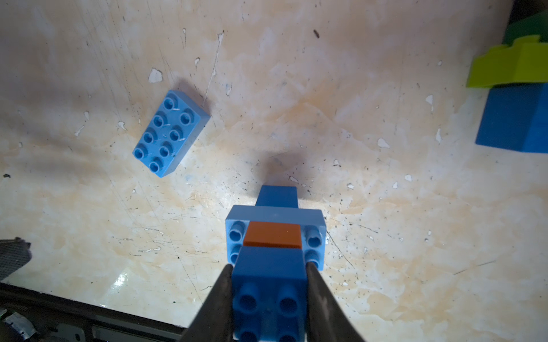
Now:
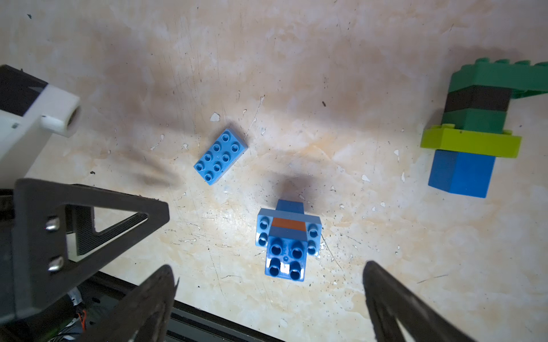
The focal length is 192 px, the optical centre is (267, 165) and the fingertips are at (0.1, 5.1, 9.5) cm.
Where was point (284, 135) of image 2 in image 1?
[260, 92]
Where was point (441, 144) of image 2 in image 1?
[516, 73]
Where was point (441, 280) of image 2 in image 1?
[485, 269]
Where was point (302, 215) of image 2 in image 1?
[295, 210]
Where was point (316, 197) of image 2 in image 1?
[313, 177]
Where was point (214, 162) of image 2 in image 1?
[161, 142]
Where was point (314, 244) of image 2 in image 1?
[317, 255]
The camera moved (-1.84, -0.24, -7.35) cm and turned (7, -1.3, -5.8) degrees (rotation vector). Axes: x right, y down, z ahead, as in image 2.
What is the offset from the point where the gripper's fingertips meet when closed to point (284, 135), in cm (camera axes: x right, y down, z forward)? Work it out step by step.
Same point in image 1: (260, 92)
Lens distortion: small
Without the rotation = (260, 92) rotated by (-7, 1.3, 5.8) degrees = (271, 118)
Parallax in y = 118 − 135 = -17 px
Pixels from centre = 118 − 165 = -47 px
Depth = (focal length × move down − pixels from centre × move ahead) / parallax = (192 × (-0.24) − (-47) × (-7.35)) / (-17) = (-46.08 − 345.45) / (-17) = -391.53 / (-17) = 23.0 cm
Right of the camera ≈ 2.0 cm
Down from the camera ≈ -3.3 cm
From the fingertips = (right, down, depth) − fingertips = (2.0, -3.3, 23.0) − (0.1, 5.1, 9.5) = (1.9, -8.4, 13.5) cm
Would the fingertips close on that exact spot? no
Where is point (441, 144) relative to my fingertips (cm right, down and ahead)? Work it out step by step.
Same point in image 1: (516, 73)
Lens distortion: small
Without the rotation = (516, 73) rotated by (-7, 1.3, 5.8) degrees = (524, 123)
Parallax in x = 524 − 441 = 83 px
Pixels from centre = 524 − 267 = 257 px
Depth = (focal length × move right − pixels from centre × move ahead) / parallax = (192 × (-1.84) − 257 × (-7.35)) / 83 = (-353.28 − (-1888.95)) / 83 = 1535.67 / 83 = 18.5 cm
Right of the camera ≈ 16.9 cm
Down from the camera ≈ -1.8 cm
From the fingertips = (right, down, depth) − fingertips = (16.9, -1.8, 18.5) − (0.1, 5.1, 9.5) = (16.8, -6.9, 9.0) cm
Would the fingertips close on that exact spot? no
